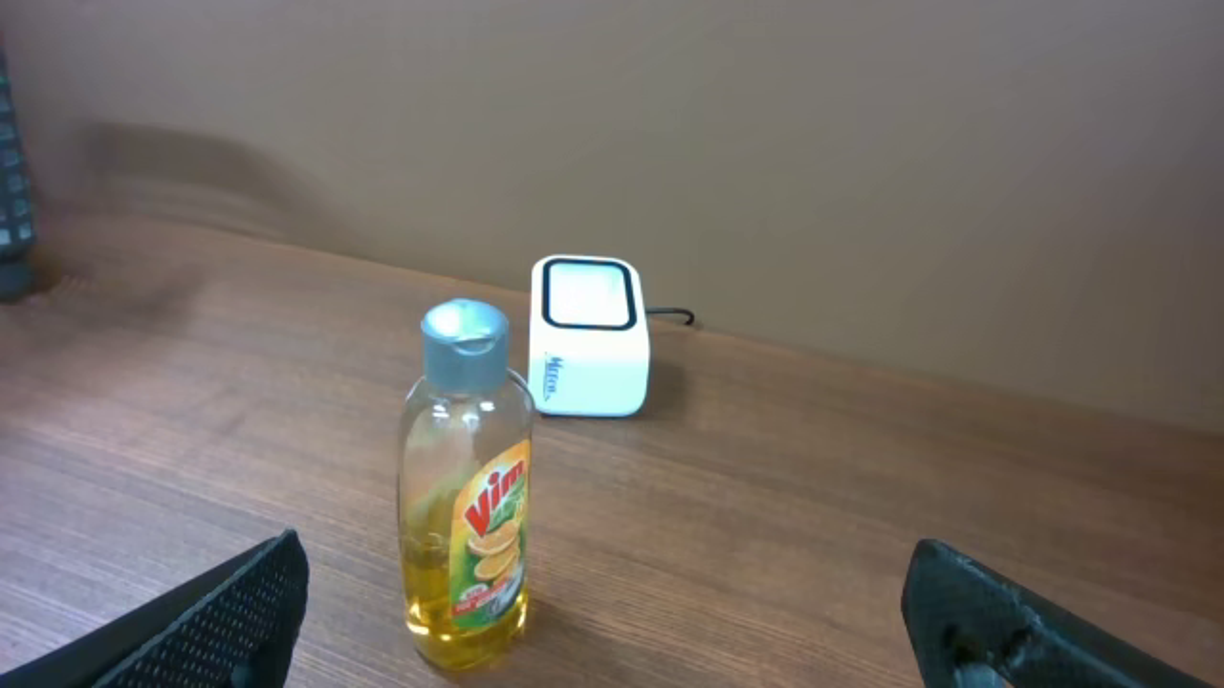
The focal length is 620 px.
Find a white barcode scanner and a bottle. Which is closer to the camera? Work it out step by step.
White barcode scanner: at (588, 369), depth ≈ 45.5 cm
Bottle: at (465, 427), depth ≈ 22.9 cm
Compare the depths: 22.9 < 45.5
Closer: bottle
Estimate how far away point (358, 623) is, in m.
0.292
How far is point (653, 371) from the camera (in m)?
0.545
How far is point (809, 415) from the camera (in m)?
0.501
